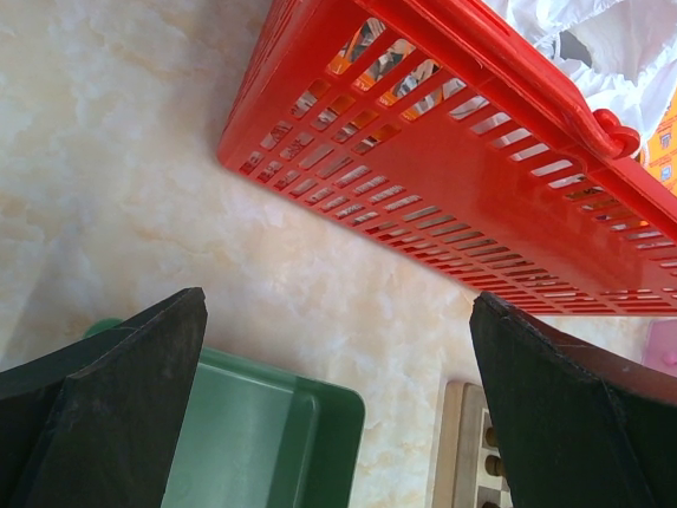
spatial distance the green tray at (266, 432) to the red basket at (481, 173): 22.9 centimetres
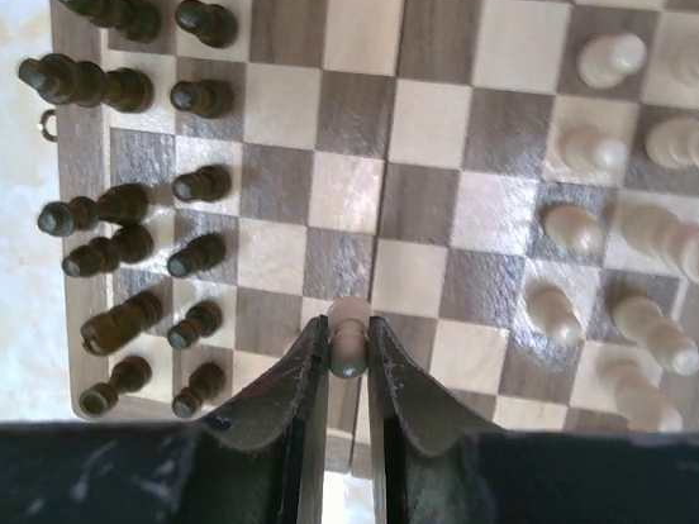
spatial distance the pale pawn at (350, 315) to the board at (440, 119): 8.4 centimetres
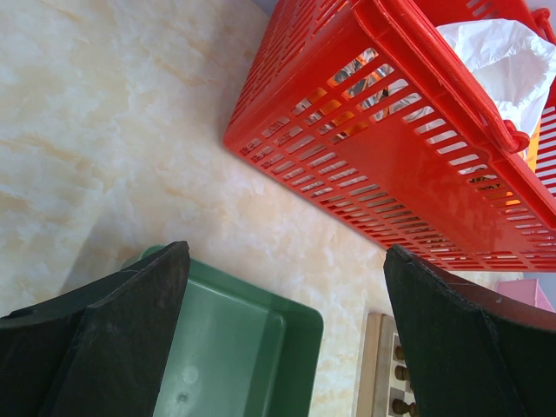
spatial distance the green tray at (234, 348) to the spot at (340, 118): 23.1 centimetres
